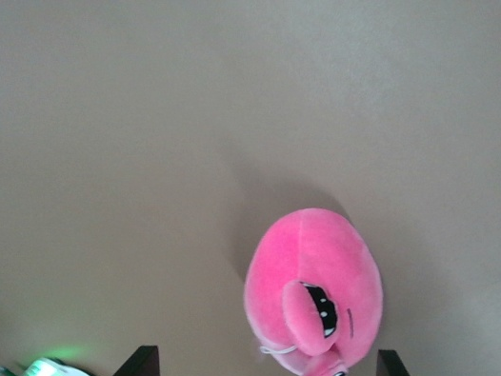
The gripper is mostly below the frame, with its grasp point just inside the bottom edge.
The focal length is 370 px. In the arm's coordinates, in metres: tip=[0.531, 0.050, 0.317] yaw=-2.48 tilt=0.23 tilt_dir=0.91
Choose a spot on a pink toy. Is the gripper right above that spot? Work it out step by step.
Pink toy: at (312, 289)
Where the gripper would land: (324, 271)
Error right in the image ≈ -0.006 m
Error up in the image ≈ -0.009 m
Image right, in the arm's axes = (cos(yaw), sin(yaw)) = (cos(-2.48), sin(-2.48)) = (-0.789, -0.614)
Image up, in the arm's axes = (-sin(yaw), cos(yaw)) = (0.614, -0.789)
Move = error right × image right + error up × image up = -0.006 × (-0.789, -0.614) + (-0.009) × (0.614, -0.789) = (-0.001, 0.011) m
Target = tip + move = (0.531, 0.050) + (-0.001, 0.011) = (0.530, 0.061) m
Length of the move = √((-0.001)² + 0.011²) = 0.011 m
Lined up (within 0.02 m)? 0.011 < 0.02, so yes
